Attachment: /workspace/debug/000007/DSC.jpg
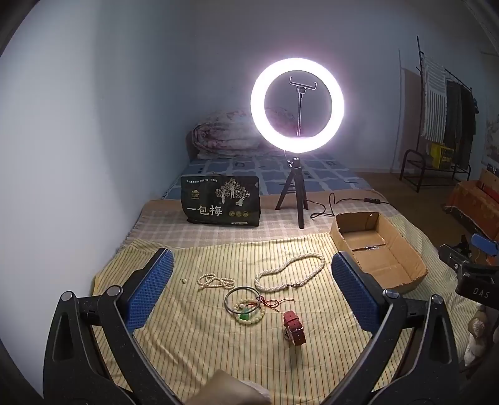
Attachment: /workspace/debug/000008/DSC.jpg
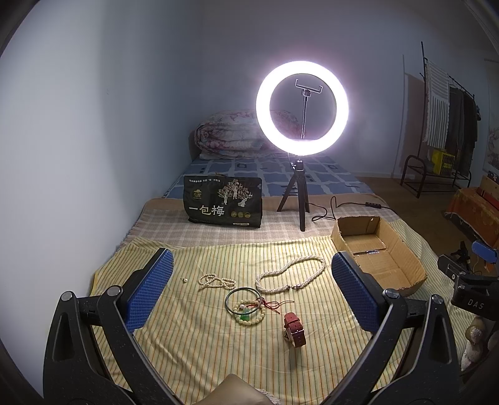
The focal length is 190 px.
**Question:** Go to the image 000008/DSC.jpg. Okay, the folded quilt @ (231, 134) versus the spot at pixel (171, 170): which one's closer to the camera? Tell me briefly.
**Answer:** The spot at pixel (171, 170) sits closer.

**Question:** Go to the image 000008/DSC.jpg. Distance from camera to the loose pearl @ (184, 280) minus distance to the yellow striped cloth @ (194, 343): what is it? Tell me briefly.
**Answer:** My estimate is 11.9 centimetres.

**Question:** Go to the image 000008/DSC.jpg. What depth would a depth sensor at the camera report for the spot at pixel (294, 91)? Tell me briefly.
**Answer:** It's roughly 147.9 centimetres from the lens.

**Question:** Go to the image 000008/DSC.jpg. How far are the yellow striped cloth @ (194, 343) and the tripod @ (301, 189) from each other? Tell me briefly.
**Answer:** About 46.6 centimetres apart.

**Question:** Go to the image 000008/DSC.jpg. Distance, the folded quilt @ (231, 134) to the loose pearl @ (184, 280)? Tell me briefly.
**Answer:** Roughly 100.5 centimetres.

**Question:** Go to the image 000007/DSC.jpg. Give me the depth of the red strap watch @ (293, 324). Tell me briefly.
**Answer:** Its depth is about 23.5 centimetres.

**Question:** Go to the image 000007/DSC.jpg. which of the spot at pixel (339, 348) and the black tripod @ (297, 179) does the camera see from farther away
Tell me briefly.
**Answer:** The black tripod @ (297, 179), I'd say.

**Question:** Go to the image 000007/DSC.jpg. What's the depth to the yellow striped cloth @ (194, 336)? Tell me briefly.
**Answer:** It's about 25.9 centimetres away.

